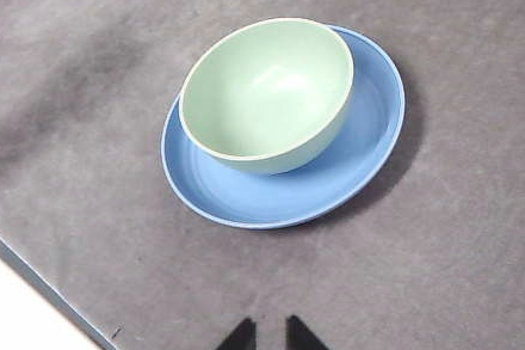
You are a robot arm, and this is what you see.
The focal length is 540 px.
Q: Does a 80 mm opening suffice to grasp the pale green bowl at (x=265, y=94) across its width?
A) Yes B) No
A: B) No
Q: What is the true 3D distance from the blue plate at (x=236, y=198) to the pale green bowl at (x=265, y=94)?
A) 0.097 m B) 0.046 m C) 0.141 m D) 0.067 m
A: A) 0.097 m
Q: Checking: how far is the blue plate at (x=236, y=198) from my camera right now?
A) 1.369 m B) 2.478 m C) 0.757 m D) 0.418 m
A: D) 0.418 m
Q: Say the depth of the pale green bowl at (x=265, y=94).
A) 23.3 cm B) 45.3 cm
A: B) 45.3 cm
